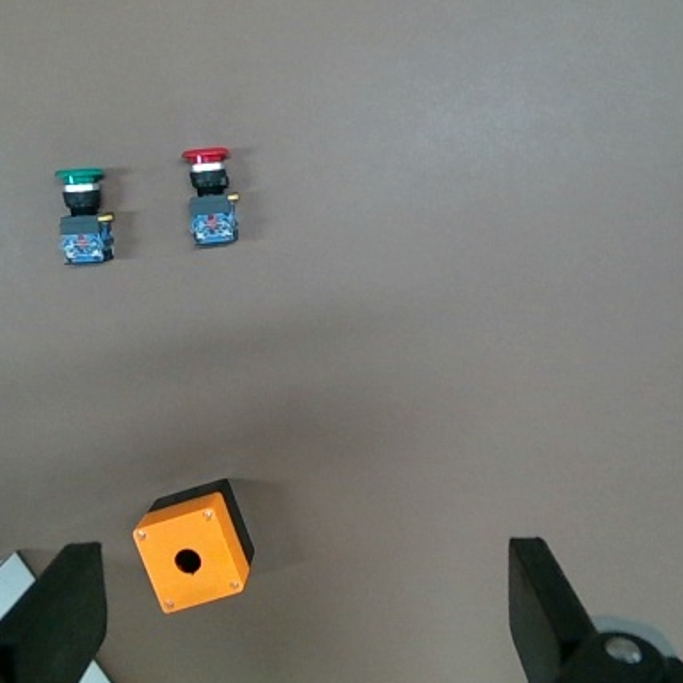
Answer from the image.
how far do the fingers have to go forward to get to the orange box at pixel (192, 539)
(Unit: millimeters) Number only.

382

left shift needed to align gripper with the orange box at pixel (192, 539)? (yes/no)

yes

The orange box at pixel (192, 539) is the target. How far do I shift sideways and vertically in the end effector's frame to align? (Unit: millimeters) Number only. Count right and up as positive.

(-116, -181)

